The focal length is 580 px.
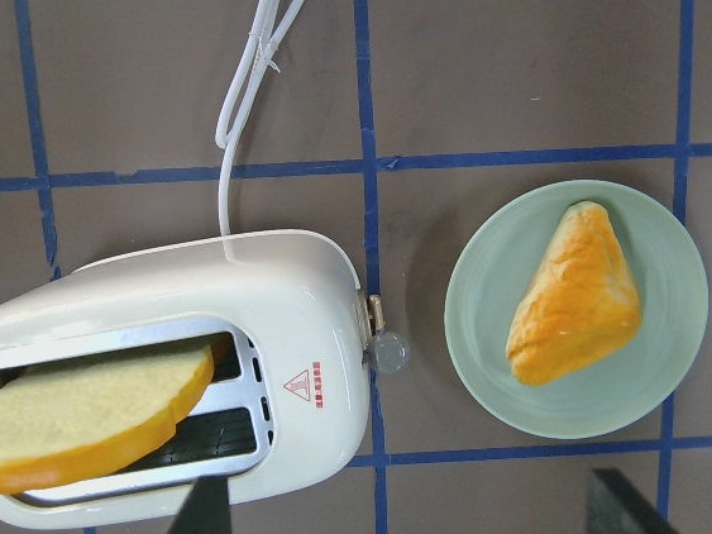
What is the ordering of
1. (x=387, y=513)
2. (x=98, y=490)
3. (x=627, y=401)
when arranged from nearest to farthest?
(x=98, y=490) → (x=627, y=401) → (x=387, y=513)

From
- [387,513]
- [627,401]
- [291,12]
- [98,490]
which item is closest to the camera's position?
[98,490]

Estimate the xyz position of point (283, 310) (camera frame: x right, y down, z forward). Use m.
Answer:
(-0.036, 0.022, 0.295)

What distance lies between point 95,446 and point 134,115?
10.86 inches

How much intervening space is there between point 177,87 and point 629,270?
0.358 m

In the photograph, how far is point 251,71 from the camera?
42.5 centimetres

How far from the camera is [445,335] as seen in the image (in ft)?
1.430

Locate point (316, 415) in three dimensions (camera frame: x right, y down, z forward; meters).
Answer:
(-0.020, 0.077, 0.303)

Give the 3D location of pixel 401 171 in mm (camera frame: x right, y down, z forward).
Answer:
(34, -72, 442)

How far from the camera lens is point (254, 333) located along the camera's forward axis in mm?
296

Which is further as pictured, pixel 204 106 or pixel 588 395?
pixel 588 395

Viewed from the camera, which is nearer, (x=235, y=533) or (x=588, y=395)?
(x=588, y=395)

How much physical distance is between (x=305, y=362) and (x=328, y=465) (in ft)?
0.194

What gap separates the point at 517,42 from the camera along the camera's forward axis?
1.396ft

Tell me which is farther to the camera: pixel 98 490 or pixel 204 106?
pixel 204 106

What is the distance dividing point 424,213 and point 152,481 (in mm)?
261

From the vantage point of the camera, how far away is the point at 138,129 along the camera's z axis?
1.430 feet

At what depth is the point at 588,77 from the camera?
43.0 centimetres

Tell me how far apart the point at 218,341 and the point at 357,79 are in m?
0.225

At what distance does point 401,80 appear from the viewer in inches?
16.93

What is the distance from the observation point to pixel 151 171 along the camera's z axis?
0.441 m

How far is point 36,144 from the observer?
17.25 inches

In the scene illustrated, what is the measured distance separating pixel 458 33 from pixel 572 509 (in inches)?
15.63
